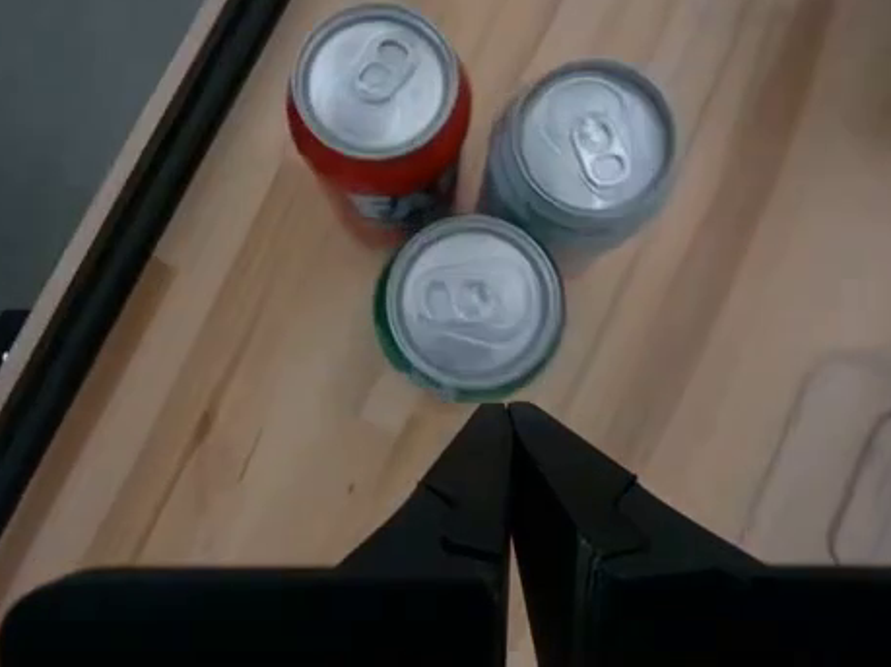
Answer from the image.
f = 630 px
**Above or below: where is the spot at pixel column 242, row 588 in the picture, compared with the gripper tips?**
Below.

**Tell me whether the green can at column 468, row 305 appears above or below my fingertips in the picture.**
Above.

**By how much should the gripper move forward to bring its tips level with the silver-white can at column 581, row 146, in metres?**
0.112

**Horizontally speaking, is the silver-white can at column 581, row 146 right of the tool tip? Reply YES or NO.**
YES.

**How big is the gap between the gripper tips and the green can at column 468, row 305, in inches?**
3.5

